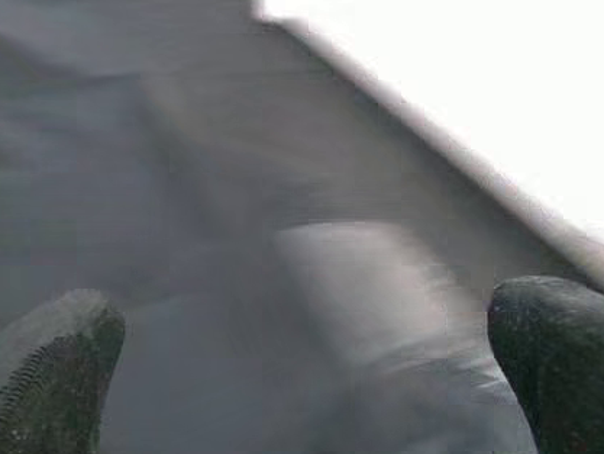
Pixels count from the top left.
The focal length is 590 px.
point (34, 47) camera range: 0.446 meters
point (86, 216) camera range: 0.272 meters
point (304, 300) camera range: 0.248 meters
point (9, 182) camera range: 0.288 meters
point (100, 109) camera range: 0.372 meters
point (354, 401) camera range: 0.207 meters
